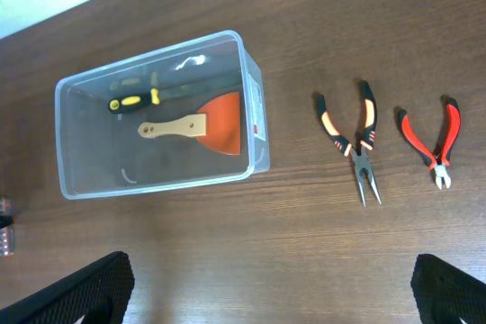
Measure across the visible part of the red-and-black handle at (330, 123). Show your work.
Physical size ≈ 8.7 cm
Edge pixels: (317, 100), (347, 154)
Apparent size = √((347 − 317)² + (154 − 100)²) = 62 px
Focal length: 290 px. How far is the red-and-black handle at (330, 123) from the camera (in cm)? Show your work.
Distance = focal length × physical size ÷ apparent size = 290 × 8.7 ÷ 62 = 40.7 cm
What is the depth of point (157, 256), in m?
0.49
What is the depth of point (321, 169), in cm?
41.4
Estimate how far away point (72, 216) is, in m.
0.56
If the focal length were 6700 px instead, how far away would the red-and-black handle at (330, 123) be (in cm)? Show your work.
Distance = focal length × physical size ÷ apparent size = 6700 × 8.7 ÷ 62 = 940.2 cm
